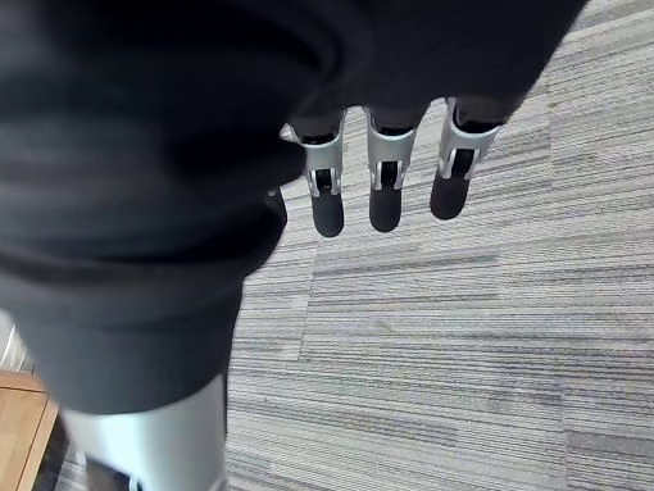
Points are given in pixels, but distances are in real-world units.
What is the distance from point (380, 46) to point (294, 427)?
0.68 metres

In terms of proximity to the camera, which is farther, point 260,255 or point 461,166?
point 461,166

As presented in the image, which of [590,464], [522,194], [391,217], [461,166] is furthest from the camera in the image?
[522,194]

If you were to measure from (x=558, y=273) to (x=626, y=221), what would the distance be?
9.7 cm

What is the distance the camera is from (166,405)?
6.6cm

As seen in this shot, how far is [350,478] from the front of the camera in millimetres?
564

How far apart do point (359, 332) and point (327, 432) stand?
16.6cm

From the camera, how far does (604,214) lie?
0.53 meters

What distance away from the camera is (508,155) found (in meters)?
0.63

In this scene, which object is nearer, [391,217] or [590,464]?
[391,217]

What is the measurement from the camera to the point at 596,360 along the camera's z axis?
1.533 ft

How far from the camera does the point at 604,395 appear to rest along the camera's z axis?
1.473 feet

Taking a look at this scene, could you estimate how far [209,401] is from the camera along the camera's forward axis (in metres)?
0.07

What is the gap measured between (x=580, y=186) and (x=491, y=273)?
15.8 centimetres

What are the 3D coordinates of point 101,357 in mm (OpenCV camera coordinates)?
(-34, 17, 59)

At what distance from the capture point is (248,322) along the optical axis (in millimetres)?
805

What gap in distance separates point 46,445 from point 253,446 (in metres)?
0.53

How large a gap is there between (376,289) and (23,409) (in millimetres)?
803

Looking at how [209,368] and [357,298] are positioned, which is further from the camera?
[357,298]

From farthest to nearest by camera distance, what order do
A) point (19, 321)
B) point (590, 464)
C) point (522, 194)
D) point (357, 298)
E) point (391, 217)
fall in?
1. point (357, 298)
2. point (522, 194)
3. point (590, 464)
4. point (391, 217)
5. point (19, 321)

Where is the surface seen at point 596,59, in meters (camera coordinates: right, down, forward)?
(0.385, -0.263, 0.616)

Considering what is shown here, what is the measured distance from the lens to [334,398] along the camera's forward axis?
0.63 metres

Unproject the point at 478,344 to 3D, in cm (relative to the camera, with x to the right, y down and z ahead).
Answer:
(20.6, 13.5, 54.4)
